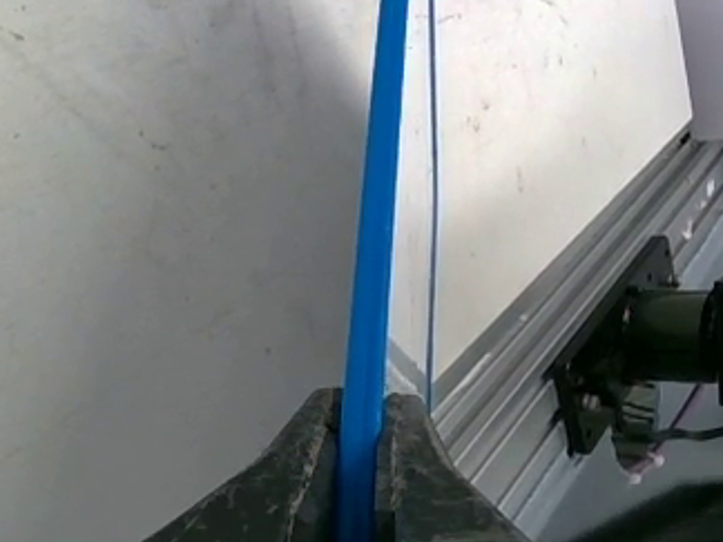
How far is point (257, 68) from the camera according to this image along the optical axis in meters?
0.335

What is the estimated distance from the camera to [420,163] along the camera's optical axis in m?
0.417

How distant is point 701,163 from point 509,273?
0.360 m

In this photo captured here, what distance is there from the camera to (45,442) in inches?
10.30

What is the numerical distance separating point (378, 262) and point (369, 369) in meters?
0.020

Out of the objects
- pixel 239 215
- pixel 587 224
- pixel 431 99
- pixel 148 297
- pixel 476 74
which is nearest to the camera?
pixel 148 297

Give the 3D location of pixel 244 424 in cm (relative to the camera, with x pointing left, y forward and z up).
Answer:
(4.3, 32.5, -5.7)

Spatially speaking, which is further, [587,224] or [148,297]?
[587,224]

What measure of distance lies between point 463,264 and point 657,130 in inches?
12.04

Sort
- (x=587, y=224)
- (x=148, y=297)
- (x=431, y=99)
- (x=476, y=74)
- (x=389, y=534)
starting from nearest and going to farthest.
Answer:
1. (x=389, y=534)
2. (x=148, y=297)
3. (x=431, y=99)
4. (x=476, y=74)
5. (x=587, y=224)

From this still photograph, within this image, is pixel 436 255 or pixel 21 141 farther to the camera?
pixel 436 255

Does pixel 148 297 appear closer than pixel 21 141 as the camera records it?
No

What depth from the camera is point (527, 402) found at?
498mm

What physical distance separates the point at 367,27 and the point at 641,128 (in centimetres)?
32.9

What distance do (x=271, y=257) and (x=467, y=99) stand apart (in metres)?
0.167

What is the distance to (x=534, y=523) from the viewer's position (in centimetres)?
50.2

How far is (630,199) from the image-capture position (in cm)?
63.4

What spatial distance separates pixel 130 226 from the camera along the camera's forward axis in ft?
0.946

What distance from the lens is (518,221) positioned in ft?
1.618

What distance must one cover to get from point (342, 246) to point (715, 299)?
290mm

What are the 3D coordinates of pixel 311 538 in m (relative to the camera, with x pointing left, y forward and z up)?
(0.005, 0.086, -0.026)

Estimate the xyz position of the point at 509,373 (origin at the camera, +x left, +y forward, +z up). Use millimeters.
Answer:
(-83, 483, -57)

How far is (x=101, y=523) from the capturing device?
0.903 ft
